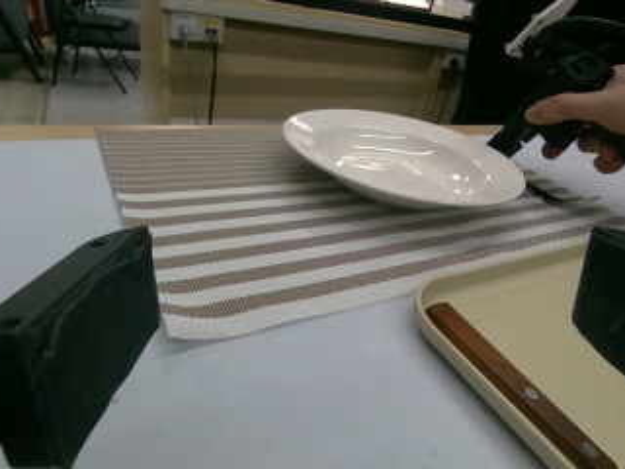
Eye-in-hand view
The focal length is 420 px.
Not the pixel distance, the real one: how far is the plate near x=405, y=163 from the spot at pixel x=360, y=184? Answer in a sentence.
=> The real-world distance between the plate near x=405, y=163 and the spot at pixel x=360, y=184 is approximately 0.145 m.
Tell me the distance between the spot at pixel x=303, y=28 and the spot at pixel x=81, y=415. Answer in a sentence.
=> The distance separating the spot at pixel x=303, y=28 and the spot at pixel x=81, y=415 is roughly 1.705 m.
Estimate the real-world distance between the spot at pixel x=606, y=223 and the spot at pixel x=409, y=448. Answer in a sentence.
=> In the real scene, the spot at pixel x=606, y=223 and the spot at pixel x=409, y=448 are separated by 0.343 m, point to point.
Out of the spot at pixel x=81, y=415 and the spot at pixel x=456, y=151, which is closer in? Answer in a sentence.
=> Looking at the spot at pixel x=81, y=415 and the spot at pixel x=456, y=151, the camera sits closer to the spot at pixel x=81, y=415.
